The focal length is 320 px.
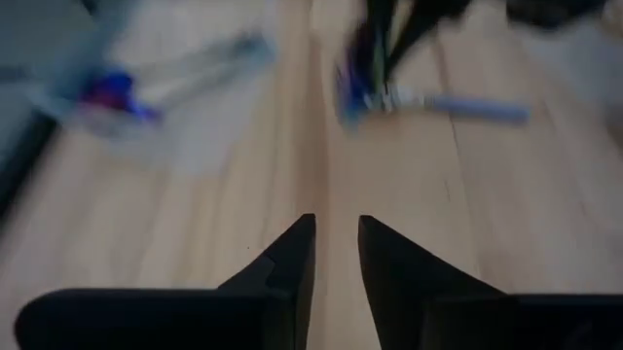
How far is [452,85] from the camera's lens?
317 mm

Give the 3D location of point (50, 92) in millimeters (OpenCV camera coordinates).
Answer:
(-206, -67, 244)

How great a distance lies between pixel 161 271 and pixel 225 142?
12.5 cm

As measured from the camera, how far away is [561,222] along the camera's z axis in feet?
0.79

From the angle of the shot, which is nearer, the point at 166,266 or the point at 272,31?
the point at 166,266

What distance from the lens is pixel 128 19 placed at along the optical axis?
0.41 m

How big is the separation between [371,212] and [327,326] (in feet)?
0.30

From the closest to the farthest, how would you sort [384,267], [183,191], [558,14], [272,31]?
[384,267]
[558,14]
[183,191]
[272,31]

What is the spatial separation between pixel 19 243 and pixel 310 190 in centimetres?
24.2

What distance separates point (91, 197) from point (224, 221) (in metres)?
0.13

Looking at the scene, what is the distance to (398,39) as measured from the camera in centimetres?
18.6

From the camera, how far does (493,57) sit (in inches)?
13.10

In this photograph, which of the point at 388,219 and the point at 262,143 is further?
the point at 262,143

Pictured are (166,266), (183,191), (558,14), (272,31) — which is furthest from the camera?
(272,31)

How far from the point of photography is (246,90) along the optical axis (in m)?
0.33

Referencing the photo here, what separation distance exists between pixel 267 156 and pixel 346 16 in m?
0.22

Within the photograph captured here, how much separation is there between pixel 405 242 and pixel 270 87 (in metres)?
0.28

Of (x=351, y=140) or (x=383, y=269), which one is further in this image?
(x=351, y=140)

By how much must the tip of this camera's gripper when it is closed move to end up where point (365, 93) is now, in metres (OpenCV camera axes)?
(0.023, -0.073, 0.093)

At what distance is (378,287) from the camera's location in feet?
0.28

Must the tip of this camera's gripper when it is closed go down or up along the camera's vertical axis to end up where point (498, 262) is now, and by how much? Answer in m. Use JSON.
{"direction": "down", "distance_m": 0.042}

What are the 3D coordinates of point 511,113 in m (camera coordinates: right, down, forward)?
(0.185, -0.060, 0.292)

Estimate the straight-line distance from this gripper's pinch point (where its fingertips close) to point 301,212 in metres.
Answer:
0.15

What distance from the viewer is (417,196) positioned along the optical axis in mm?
258

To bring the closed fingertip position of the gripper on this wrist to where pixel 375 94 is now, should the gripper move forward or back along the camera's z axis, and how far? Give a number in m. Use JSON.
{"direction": "forward", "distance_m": 0.092}

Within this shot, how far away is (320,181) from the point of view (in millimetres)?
270

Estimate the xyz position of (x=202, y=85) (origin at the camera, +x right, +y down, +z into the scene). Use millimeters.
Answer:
(-119, -100, 338)
